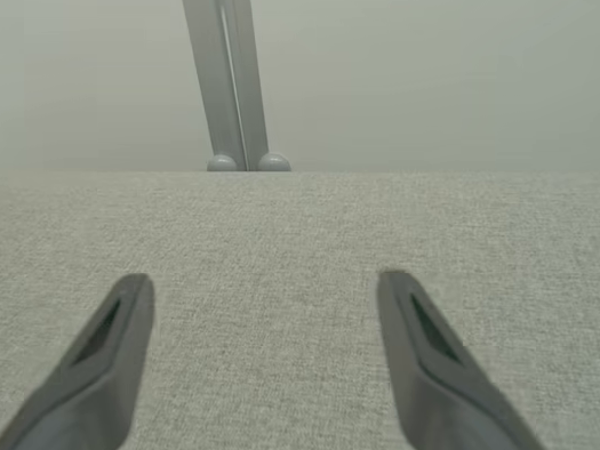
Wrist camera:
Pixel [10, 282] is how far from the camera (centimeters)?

27.1

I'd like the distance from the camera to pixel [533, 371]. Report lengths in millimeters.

204

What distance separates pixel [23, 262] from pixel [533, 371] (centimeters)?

24.3

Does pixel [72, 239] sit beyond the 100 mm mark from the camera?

Yes.

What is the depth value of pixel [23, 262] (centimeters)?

28.5

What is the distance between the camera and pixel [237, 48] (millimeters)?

623

